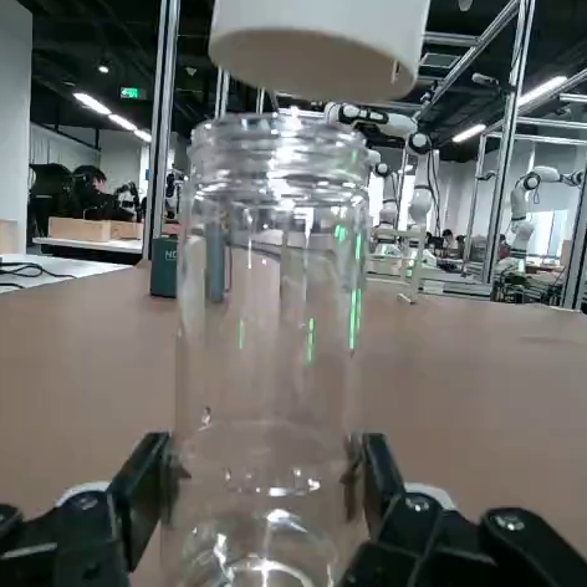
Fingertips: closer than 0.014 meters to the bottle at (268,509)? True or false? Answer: False
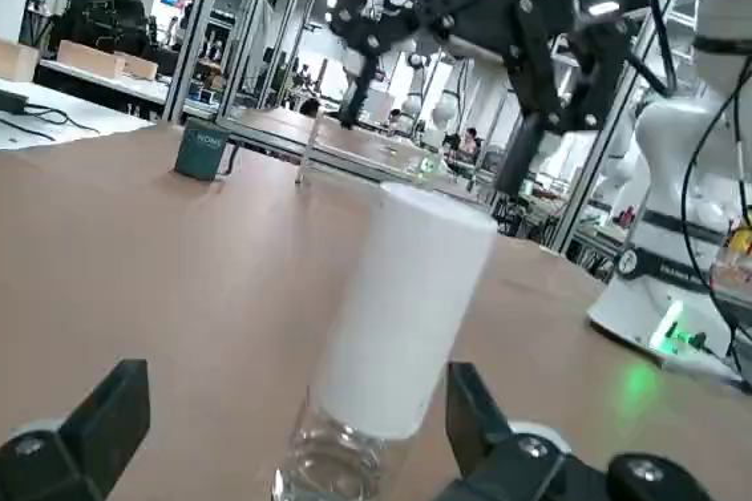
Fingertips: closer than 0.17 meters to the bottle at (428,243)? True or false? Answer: True
